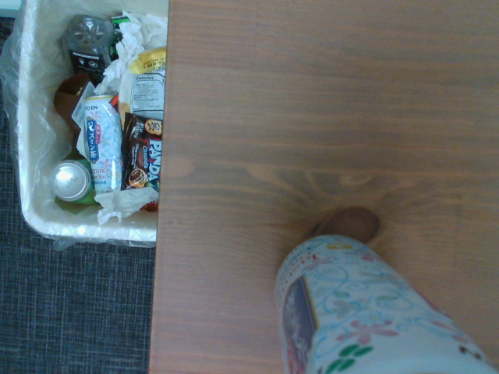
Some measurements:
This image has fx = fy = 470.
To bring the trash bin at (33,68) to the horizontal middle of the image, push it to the right.
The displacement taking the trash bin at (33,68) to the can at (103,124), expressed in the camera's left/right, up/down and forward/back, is 67mm to the right, 63mm down and 63mm forward.
